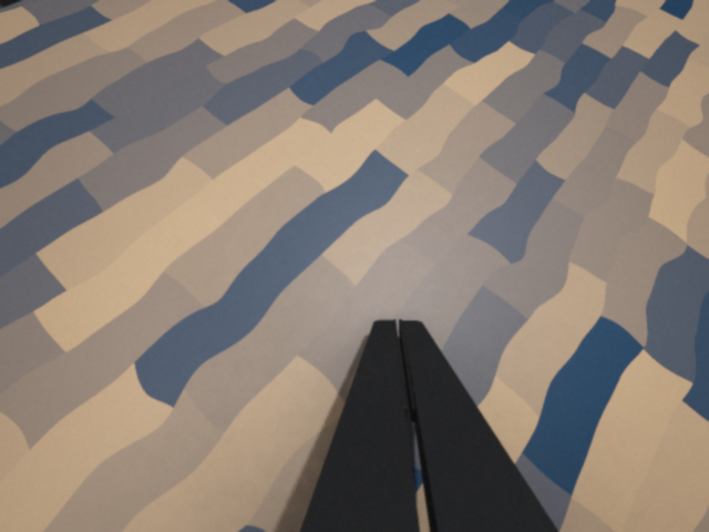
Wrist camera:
From the lens, the surface at 493,94 is about 18.1 cm away.
The surface at 214,212 appears at a camera distance of 13.5 cm.
Between the surface at 568,48 and the surface at 240,130, the one closer to the camera is the surface at 240,130.
The z-distance from the camera to the surface at 629,237 is 15.1 cm.
The distance of the surface at 240,130 from the surface at 618,278 is about 17.2 cm.
The distance between the camera and the surface at 618,278 comes out to 14.2 cm.
